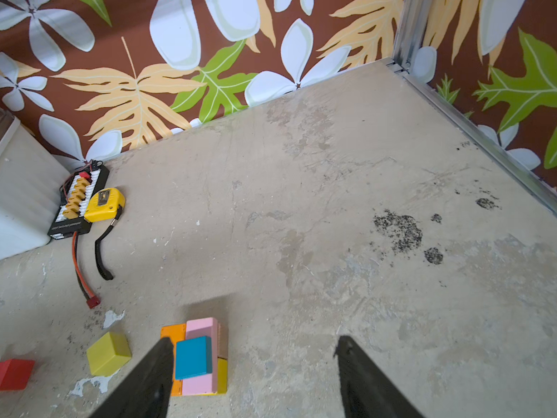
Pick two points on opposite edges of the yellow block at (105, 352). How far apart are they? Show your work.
Physical span ≈ 3.9 cm
Edge pixels: (96, 341), (119, 368)
Apparent span = √((119 - 96)² + (368 - 341)²) = 35 px
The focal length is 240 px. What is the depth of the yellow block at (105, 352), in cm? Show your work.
Distance from the camera = focal length × physical span / apparent span = 240 × 3.9 / 35 = 26.7 cm
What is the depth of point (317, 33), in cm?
45.6
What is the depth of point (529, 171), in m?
0.35
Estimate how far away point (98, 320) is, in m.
0.33
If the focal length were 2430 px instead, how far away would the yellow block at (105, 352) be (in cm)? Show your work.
Distance from the camera = focal length × physical span / apparent span = 2430 × 3.9 / 35 = 270.8 cm
